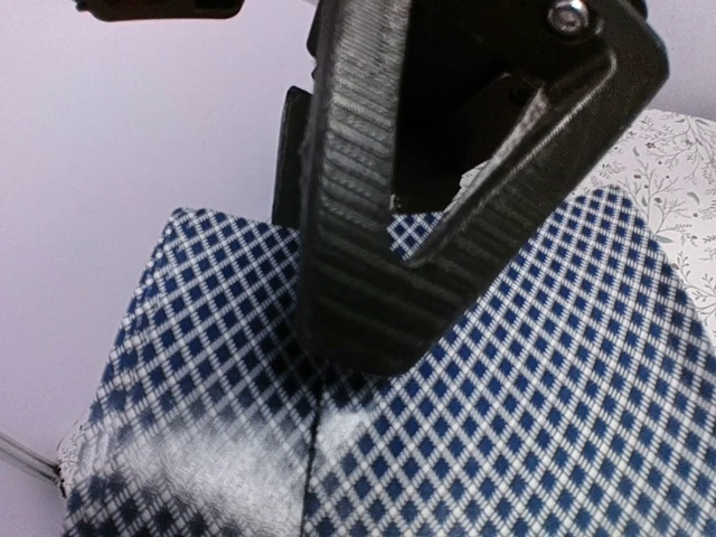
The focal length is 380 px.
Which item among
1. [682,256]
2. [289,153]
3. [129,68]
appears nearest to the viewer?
[289,153]

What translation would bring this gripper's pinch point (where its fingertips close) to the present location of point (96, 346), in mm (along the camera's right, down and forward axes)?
(-413, 81, 413)

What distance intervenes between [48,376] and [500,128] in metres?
0.668

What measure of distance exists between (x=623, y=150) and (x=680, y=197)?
0.444ft

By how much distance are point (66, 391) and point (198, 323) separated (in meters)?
0.646

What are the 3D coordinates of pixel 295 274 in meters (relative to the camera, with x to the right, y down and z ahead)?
(-0.010, 0.002, 0.063)

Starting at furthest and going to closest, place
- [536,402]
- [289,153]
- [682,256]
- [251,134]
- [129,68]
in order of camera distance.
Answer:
[251,134] → [129,68] → [682,256] → [289,153] → [536,402]

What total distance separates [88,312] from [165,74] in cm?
38.1

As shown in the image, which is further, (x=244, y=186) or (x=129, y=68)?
(x=244, y=186)

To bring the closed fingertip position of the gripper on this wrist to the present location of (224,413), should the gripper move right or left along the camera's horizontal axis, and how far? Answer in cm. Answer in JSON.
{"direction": "left", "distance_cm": 1.8}

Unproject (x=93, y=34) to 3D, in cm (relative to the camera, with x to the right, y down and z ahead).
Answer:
(-36.5, -32.1, 37.9)

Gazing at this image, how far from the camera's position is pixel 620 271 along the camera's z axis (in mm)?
53

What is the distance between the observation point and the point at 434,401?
0.158ft

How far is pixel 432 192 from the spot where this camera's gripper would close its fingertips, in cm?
8.6

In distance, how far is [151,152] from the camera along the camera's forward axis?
502 millimetres

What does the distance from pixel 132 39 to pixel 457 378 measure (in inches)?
23.88

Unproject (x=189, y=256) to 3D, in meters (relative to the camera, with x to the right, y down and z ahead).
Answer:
(-0.028, -0.001, 0.061)

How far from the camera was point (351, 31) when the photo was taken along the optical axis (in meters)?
0.042

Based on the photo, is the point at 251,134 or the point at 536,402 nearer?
the point at 536,402

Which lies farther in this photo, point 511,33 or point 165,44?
point 165,44

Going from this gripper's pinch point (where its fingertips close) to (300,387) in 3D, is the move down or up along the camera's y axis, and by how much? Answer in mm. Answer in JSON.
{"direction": "up", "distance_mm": 35}

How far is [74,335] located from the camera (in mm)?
475

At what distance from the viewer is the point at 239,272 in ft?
0.200

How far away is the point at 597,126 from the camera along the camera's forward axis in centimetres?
4.9

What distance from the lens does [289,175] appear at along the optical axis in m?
0.111

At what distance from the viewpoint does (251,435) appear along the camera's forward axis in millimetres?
45

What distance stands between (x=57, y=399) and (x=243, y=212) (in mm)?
465
